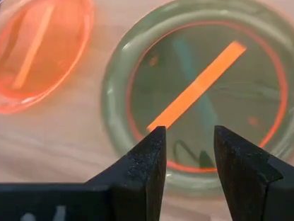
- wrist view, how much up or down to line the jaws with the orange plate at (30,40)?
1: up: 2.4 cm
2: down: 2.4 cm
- 1
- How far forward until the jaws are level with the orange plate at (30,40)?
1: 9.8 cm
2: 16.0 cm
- 2
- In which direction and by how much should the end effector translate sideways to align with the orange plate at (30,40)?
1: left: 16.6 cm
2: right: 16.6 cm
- 1
